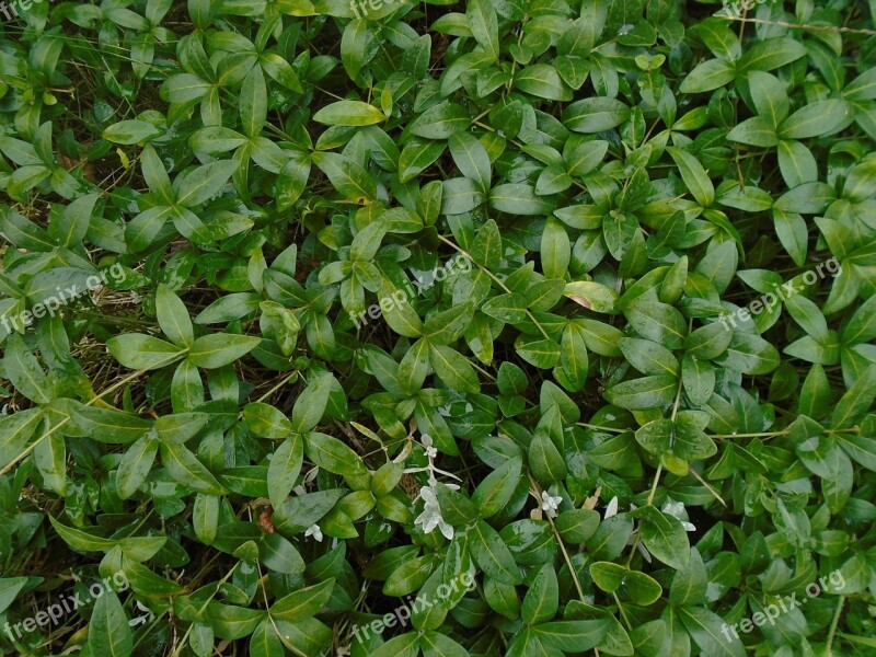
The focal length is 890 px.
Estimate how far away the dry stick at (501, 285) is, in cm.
50.0
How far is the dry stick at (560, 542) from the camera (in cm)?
46.9
